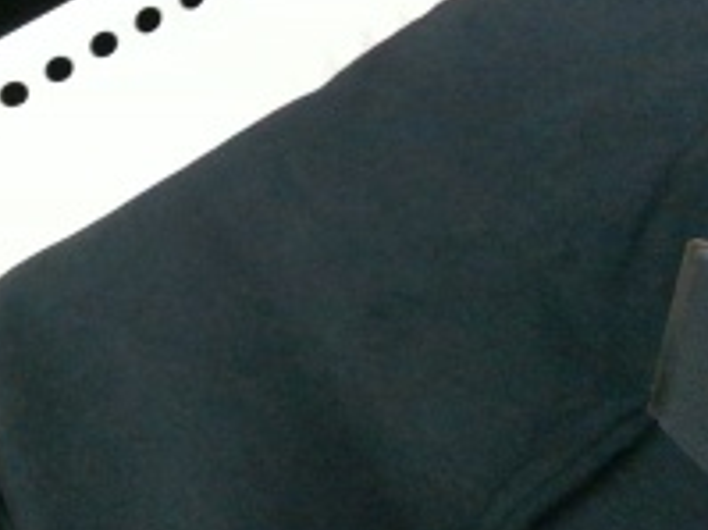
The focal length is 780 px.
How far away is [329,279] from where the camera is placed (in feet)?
0.655

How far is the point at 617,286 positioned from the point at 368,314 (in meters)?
0.055

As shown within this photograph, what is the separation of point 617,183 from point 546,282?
0.031 metres

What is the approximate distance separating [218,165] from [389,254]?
0.200 ft

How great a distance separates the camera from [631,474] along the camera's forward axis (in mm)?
159

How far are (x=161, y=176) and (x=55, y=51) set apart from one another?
0.201 ft

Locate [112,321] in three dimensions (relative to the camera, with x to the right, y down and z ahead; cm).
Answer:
(-6.4, 1.5, 19.8)

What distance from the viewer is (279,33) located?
0.249 meters

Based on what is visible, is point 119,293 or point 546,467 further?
point 119,293

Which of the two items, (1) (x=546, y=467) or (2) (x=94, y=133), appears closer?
(1) (x=546, y=467)

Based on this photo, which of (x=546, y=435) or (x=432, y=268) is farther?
(x=432, y=268)

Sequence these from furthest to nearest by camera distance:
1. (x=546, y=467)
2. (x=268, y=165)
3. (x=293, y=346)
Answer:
(x=268, y=165) > (x=293, y=346) > (x=546, y=467)

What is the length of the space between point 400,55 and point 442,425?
0.125m

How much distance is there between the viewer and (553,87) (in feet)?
0.723

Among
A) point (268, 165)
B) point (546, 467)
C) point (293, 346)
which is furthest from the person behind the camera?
point (268, 165)

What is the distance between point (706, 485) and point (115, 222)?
0.156 metres

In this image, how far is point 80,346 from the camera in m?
0.194

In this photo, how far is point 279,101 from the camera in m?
0.267

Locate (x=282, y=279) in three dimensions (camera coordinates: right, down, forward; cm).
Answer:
(-1.9, 0.4, 20.1)

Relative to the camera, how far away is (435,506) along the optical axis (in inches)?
6.36

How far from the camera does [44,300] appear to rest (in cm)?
20.4

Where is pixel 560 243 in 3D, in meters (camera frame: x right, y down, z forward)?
(0.047, -0.005, 0.191)

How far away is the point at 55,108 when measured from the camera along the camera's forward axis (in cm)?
21.9
